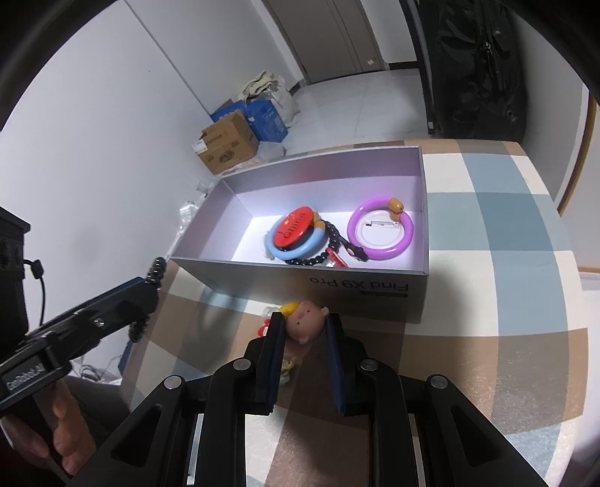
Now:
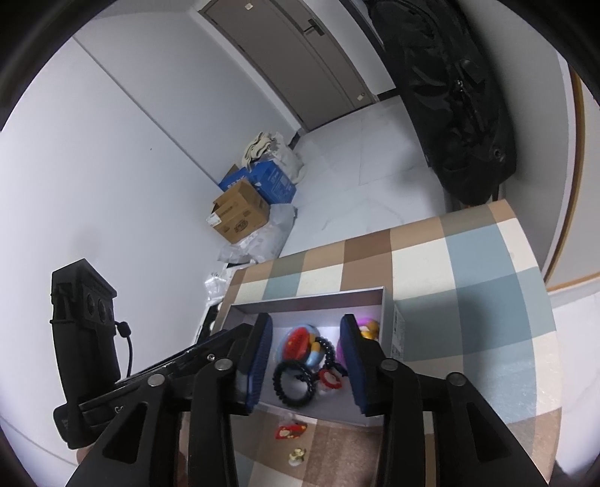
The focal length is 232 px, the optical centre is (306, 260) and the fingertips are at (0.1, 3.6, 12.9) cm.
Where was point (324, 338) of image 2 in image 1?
[329, 222]
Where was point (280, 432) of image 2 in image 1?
[263, 331]
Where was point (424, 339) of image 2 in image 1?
[443, 231]
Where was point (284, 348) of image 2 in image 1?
[279, 229]
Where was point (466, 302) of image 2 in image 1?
[485, 205]
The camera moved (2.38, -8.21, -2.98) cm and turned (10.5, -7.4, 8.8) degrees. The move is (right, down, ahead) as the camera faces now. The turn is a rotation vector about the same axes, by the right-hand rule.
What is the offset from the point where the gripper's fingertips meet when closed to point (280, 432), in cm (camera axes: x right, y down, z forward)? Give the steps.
Match in image 1: (263, 331)
Lens distortion: too large to triangulate
Depth by eye ≈ 16.7 cm
Right of the camera ≈ -2.3 cm
Down from the camera ≈ 15.8 cm
Offset = (right, down, depth) − fingertips = (-2.3, 15.8, 16.7) − (0.1, 3.6, 12.9) = (-2.4, 12.2, 3.8) cm
Between the fingers? no
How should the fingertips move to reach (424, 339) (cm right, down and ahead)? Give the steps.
Match in image 1: (443, 231)
Lens distortion: too large to triangulate
Depth by eye ≈ 17.2 cm
Right of the camera ≈ 10.2 cm
Down from the camera ≈ 6.8 cm
Offset = (right, down, depth) − fingertips = (10.2, 6.8, 17.2) − (0.1, 3.6, 12.9) = (10.1, 3.2, 4.3) cm
Between the fingers? no
